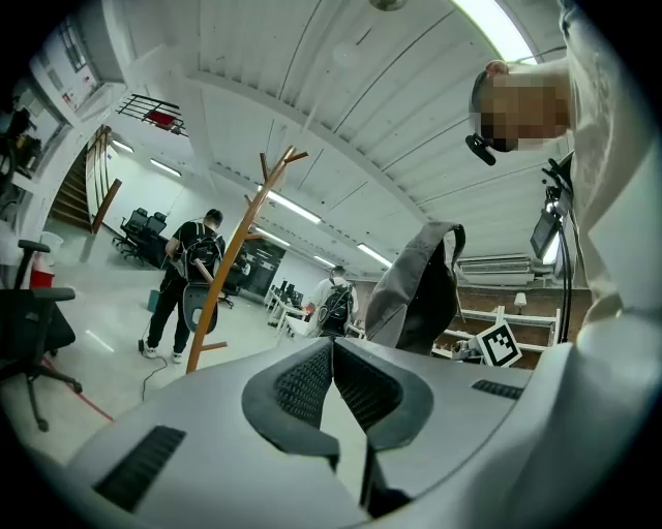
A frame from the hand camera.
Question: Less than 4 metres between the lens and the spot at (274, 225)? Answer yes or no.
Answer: No.

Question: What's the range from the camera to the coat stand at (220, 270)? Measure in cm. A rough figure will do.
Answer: The coat stand at (220, 270) sits about 42 centimetres away.

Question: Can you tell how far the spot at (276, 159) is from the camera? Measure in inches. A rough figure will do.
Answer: It's 84 inches away.

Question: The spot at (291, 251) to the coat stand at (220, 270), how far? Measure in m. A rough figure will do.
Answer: I get 4.63 metres.

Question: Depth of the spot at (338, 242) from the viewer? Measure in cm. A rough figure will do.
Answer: 414 centimetres from the camera.

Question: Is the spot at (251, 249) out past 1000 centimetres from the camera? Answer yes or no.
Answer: No.

